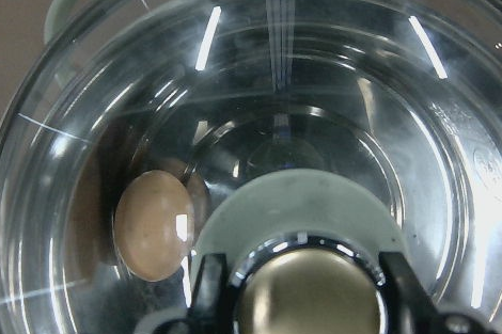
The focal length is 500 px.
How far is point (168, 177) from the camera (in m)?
0.27
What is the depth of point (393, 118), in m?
0.27
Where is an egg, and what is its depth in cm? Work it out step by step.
Position in the image: (154, 210)
Opposite edges: (153, 171), (153, 281)
Size in pixels = 281 - 171 = 110 px
Physical size ≈ 5.8 cm
Depth = focal length · physical size / size in pixels = 500 · 5.8 / 110 = 26.4 cm
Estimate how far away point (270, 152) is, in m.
0.29
